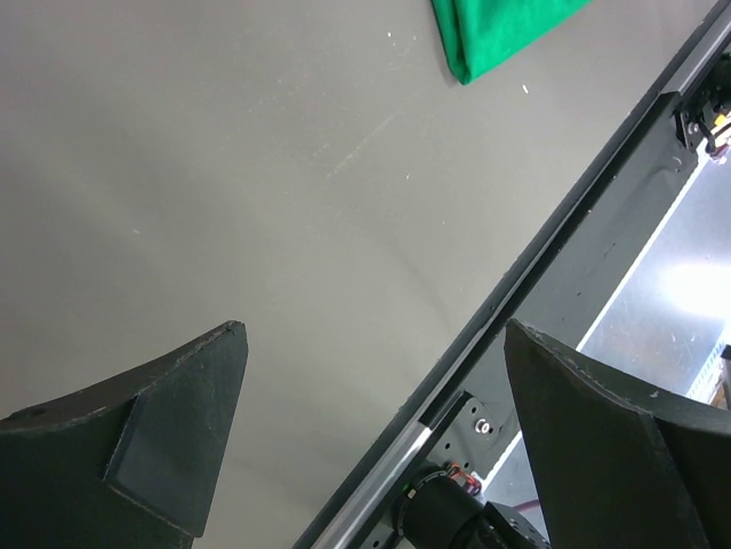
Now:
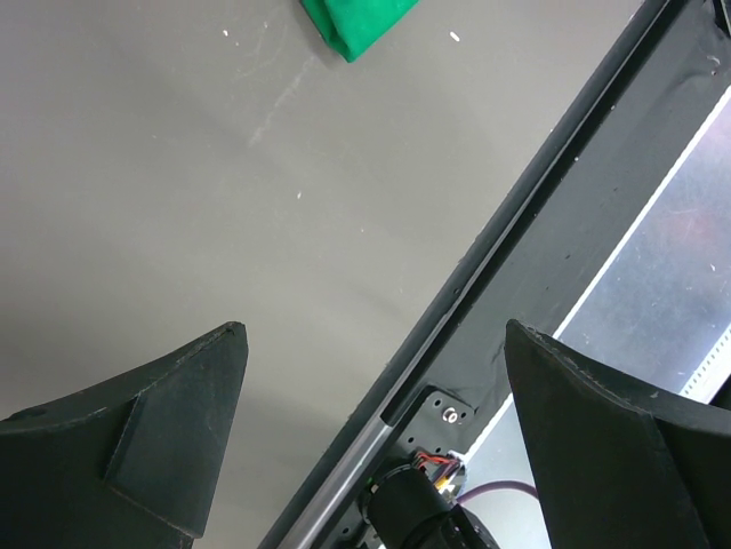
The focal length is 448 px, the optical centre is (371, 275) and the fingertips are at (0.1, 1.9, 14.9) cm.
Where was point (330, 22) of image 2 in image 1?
[460, 43]
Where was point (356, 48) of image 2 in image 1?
[474, 72]
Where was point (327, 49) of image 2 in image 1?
[447, 70]
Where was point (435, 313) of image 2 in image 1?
[473, 327]
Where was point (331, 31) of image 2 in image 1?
[459, 52]
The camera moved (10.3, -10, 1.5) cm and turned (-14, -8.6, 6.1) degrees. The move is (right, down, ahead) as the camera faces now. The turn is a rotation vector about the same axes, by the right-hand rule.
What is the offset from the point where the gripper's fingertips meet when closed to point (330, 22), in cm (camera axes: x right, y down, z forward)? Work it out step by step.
In image 1: (460, 43)
Lens distortion: small
Without the rotation = (460, 43) rotated by (14, 8.6, -6.1) degrees = (519, -150)
Shift in x = 519 − 330 = 189 px
Pixels from centre = 519 − 371 = 148 px
Depth = (focal length × move right − pixels from centre × move ahead) ÷ shift = (448 × 10.3 − 148 × 1.5) ÷ 189 = (4614.4 − 222) ÷ 189 = 4392.4 ÷ 189 = 23.2 cm
Right of the camera = (x − centre x) × depth ÷ focal length = (330 − 371) × 23.2 ÷ 448 = -2.1 cm
Down from the camera = (y − centre y) × depth ÷ focal length = (22 − 275) × 23.2 ÷ 448 = -13.1 cm
Offset = (right, down, depth) − fingertips = (-2.1, -13.1, 23.2) − (0.1, 1.9, 14.9) = (-2.2, -15.0, 8.3) cm
If I closed now, would that point be between the fingertips? no
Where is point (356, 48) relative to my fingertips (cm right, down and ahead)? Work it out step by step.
In image 1: (474, 72)
Lens distortion: small
Without the rotation = (474, 72) rotated by (14, 8.6, -6.1) degrees = (538, -112)
Shift in x = 538 − 356 = 182 px
Pixels from centre = 538 − 371 = 167 px
Depth = (focal length × move right − pixels from centre × move ahead) ÷ shift = (448 × 10.3 − 167 × 1.5) ÷ 182 = (4614.4 − 250.5) ÷ 182 = 4363.9 ÷ 182 = 24.0 cm
Right of the camera = (x − centre x) × depth ÷ focal length = (356 − 371) × 24.0 ÷ 448 = -0.8 cm
Down from the camera = (y − centre y) × depth ÷ focal length = (48 − 275) × 24.0 ÷ 448 = -12.2 cm
Offset = (right, down, depth) − fingertips = (-0.8, -12.2, 24.0) − (0.1, 1.9, 14.9) = (-0.9, -14.1, 9.1) cm
If I closed now, would that point be between the fingertips? no
